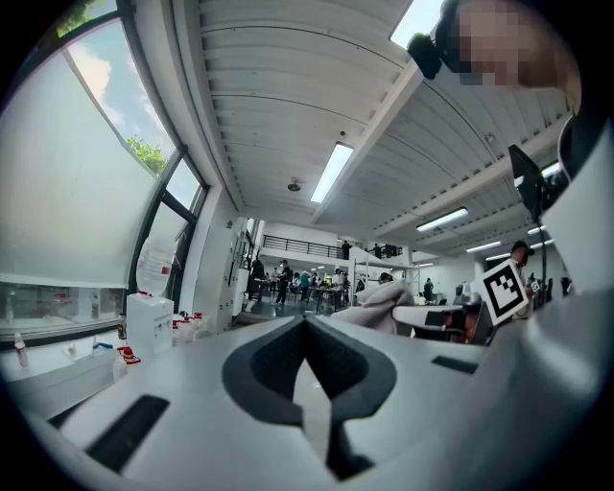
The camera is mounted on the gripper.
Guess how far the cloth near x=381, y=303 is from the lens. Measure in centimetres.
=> 20.9 cm
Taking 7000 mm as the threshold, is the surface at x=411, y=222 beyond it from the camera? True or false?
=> false
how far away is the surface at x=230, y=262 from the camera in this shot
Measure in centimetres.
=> 222.2 cm
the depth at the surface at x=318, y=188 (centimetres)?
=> 203.2 cm
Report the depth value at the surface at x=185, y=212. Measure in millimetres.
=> 1736 mm
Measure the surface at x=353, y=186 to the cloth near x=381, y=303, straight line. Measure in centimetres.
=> 255.3 cm
